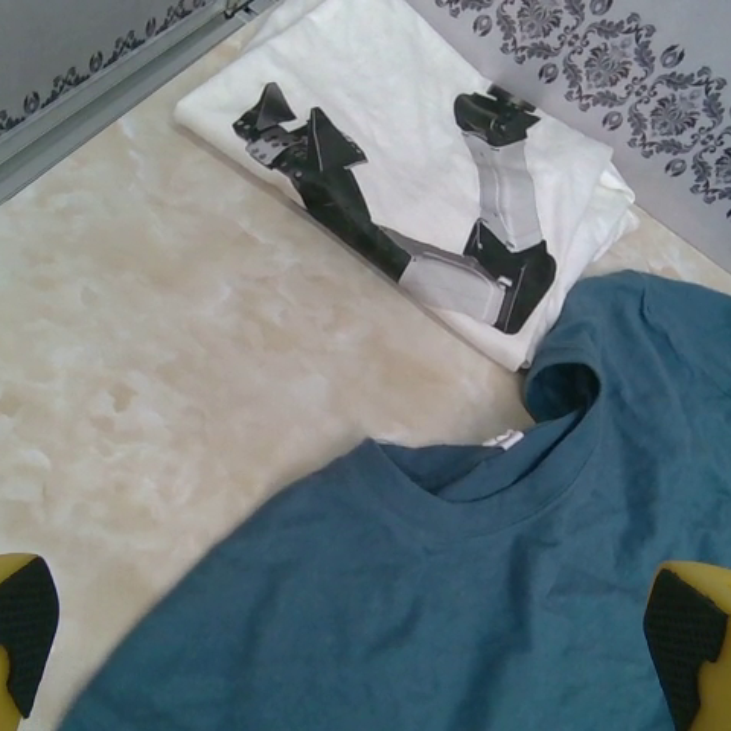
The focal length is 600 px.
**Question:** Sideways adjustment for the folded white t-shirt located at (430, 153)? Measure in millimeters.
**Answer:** Right 53 millimeters

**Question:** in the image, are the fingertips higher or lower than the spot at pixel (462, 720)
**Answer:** Higher

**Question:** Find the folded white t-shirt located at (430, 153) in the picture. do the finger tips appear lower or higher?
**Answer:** Lower

